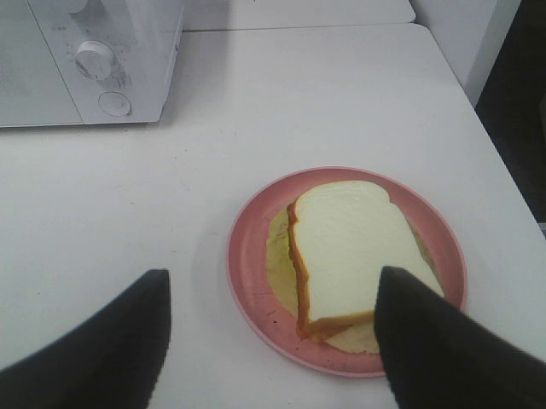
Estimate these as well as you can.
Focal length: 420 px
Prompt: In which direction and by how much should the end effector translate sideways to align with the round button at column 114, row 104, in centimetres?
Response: 18 centimetres to the left, more or less.

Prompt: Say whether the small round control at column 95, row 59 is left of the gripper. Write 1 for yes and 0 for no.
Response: 1

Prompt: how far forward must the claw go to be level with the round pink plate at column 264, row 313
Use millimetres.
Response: The round pink plate at column 264, row 313 is 204 millimetres ahead.

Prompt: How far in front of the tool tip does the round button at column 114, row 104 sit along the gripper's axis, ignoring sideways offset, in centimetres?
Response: That'd be 40 centimetres.

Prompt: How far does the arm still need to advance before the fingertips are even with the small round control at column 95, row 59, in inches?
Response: I'd say 14 inches.

